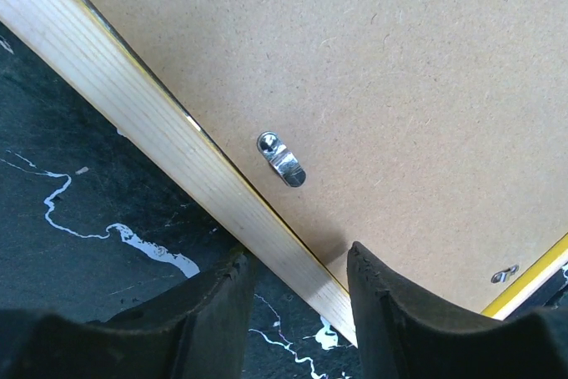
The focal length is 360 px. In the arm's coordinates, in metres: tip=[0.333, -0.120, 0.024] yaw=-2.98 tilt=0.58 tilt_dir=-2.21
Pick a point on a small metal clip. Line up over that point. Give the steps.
Small metal clip: at (275, 152)
Spot straight below the gripper: (298, 246)
Gap right in the image ≈ -0.009 m
Gap up in the image ≈ 0.043 m
Image right, in the arm's axes = (cos(yaw), sin(yaw)) = (cos(-2.98), sin(-2.98)) = (-0.987, -0.161)
Image up, in the arm's axes = (-sin(yaw), cos(yaw)) = (0.161, -0.987)
Move = gap right · image right + gap up · image up = -0.009 · (-0.987, -0.161) + 0.043 · (0.161, -0.987) = (0.016, -0.041) m
Goal = tip + move = (0.333, -0.120) + (0.016, -0.041) = (0.349, -0.161) m
Length of the move = √(0.016² + (-0.041)²) = 0.044 m
Lined up already (within 0.02 m)? 0.044 ≥ 0.02, so no
